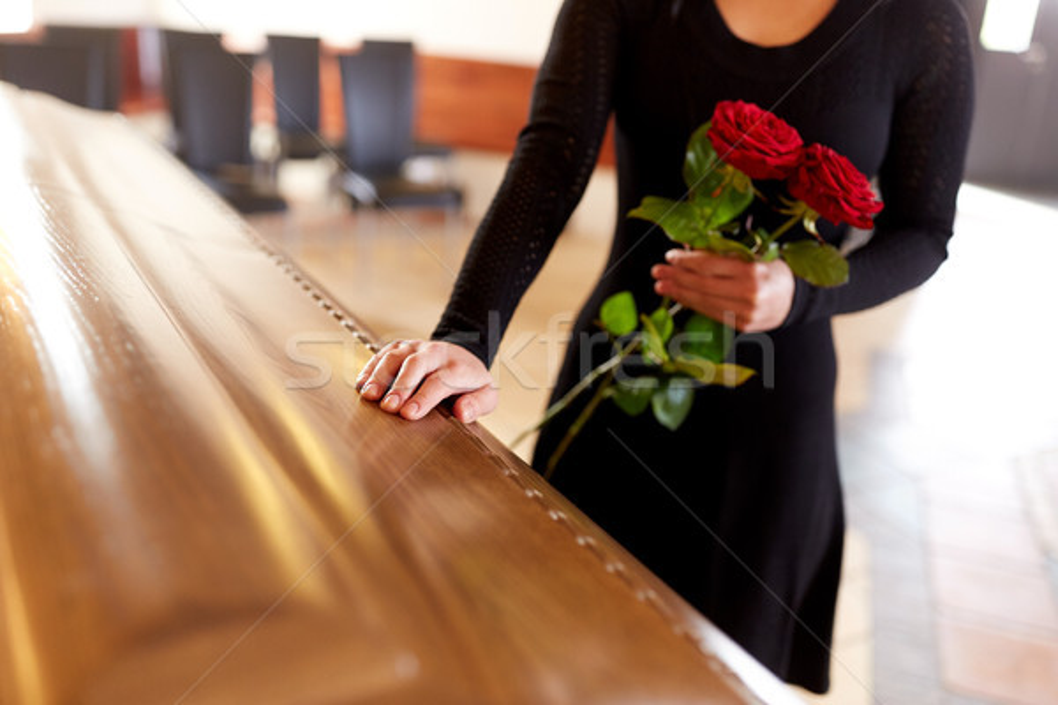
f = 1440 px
How far back from the lens is the rose bouquet located at column 727, row 235? Measure in m. Digits only.
1.41

Could you estimate how far the black chair located at column 216, row 118 is from the camera? Measure in m. Digits only.
4.22

Please report the distance between the lens and the green leaf located at column 670, row 217. Measure in m. Digits only.
1.30

Work out whether pixel column 750, row 578 or the red rose located at column 834, row 187 is the more distant one.
pixel column 750, row 578

Of pixel column 18, row 513 and pixel column 522, row 400, which lies nearer to the camera?
pixel column 18, row 513

Less than 2 m from the camera: is that where pixel column 208, row 506 is? Answer yes or no.
yes

What distance separates the rose bouquet located at column 727, row 235 from the black chair located at column 216, row 118? Measure in m. Digits only.
3.08

